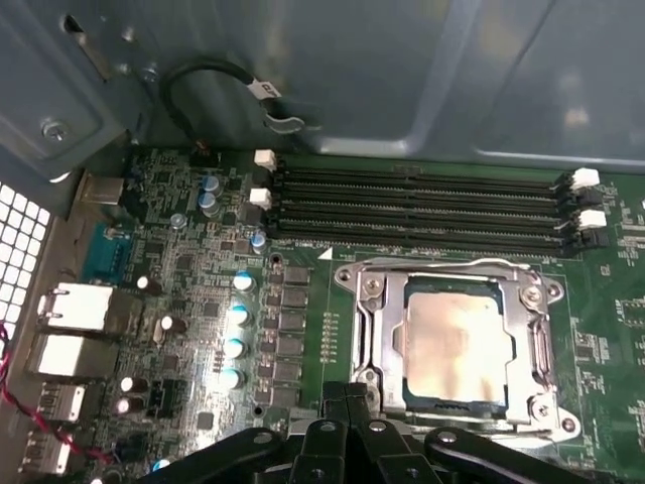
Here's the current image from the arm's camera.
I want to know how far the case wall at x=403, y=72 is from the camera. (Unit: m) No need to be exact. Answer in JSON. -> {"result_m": 0.15}
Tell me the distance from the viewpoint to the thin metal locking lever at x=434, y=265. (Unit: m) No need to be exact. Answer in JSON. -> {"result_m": 0.18}
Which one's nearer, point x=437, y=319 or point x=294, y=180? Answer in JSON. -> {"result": "point x=437, y=319"}
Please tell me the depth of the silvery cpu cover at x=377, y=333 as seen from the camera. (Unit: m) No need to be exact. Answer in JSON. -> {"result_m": 0.17}
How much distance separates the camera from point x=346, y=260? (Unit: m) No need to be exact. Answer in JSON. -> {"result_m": 0.19}
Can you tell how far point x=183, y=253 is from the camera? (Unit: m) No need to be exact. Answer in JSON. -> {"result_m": 0.19}
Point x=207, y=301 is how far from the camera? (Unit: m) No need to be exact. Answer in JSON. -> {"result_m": 0.18}
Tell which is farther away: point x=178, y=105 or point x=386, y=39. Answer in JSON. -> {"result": "point x=178, y=105"}
